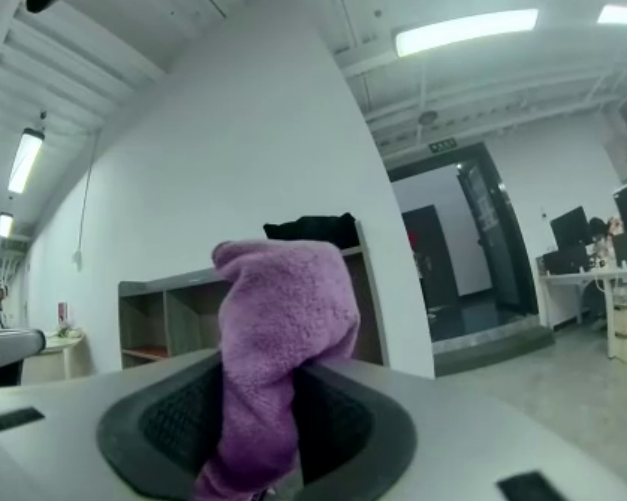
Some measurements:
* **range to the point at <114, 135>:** 1.169 metres
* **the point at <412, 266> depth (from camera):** 0.520 metres
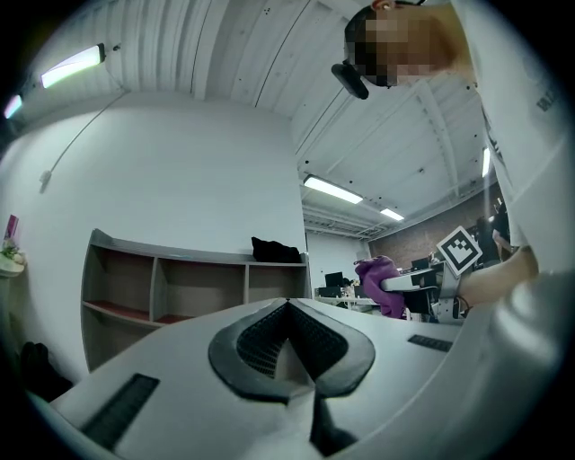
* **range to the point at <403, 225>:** 3.819 metres
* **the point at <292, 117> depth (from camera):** 1.339 metres
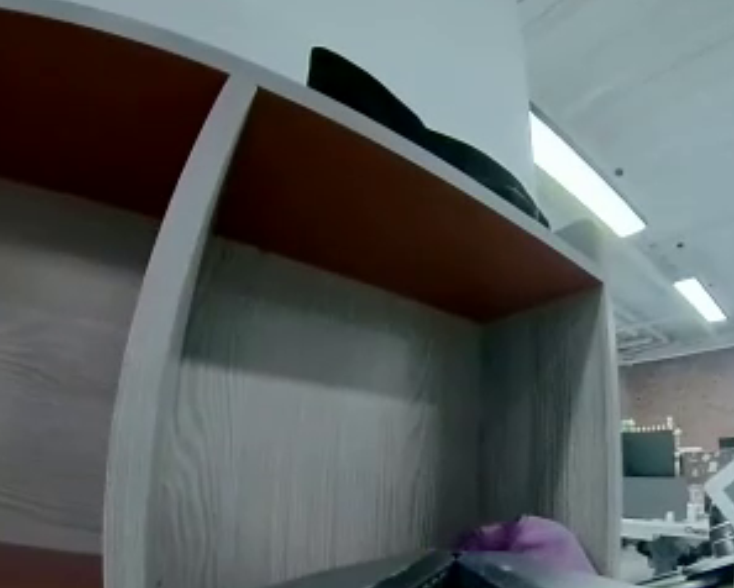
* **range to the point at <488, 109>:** 0.487 metres
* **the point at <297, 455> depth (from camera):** 0.235 metres
